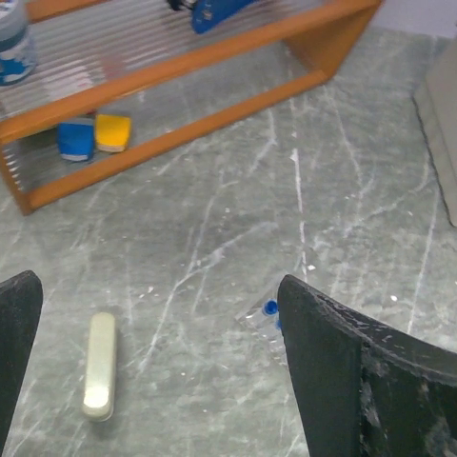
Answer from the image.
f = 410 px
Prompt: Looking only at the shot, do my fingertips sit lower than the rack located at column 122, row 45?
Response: yes

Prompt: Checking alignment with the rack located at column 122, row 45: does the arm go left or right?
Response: left

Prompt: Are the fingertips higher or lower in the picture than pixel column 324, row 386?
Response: higher

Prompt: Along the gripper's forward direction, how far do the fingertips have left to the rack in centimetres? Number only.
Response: 32

